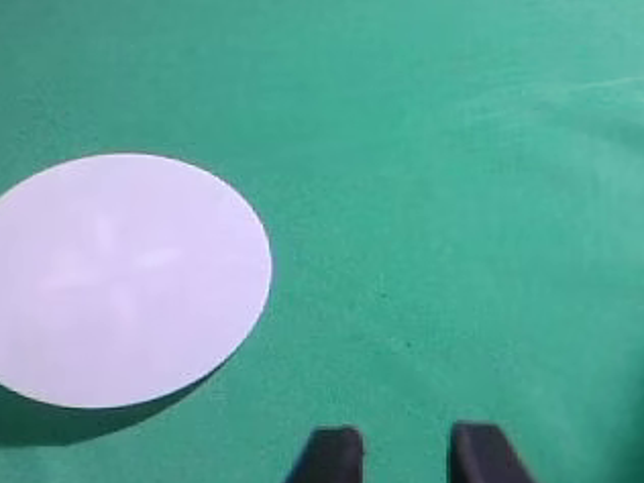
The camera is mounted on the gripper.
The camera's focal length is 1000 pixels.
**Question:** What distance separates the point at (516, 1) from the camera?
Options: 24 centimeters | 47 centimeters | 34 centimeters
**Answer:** 47 centimeters

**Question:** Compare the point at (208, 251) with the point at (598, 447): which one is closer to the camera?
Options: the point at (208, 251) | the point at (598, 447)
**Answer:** the point at (598, 447)

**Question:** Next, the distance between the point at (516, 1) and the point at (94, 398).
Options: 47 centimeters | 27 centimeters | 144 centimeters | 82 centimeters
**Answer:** 27 centimeters

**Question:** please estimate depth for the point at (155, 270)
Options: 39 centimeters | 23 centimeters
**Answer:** 39 centimeters

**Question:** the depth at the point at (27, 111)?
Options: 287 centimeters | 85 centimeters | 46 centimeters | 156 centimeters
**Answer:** 46 centimeters

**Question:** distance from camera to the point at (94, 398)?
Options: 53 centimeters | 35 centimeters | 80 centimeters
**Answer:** 35 centimeters

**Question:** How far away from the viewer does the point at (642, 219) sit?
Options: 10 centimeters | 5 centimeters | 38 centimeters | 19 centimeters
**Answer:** 38 centimeters

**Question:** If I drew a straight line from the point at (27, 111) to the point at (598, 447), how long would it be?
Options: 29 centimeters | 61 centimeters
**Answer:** 29 centimeters

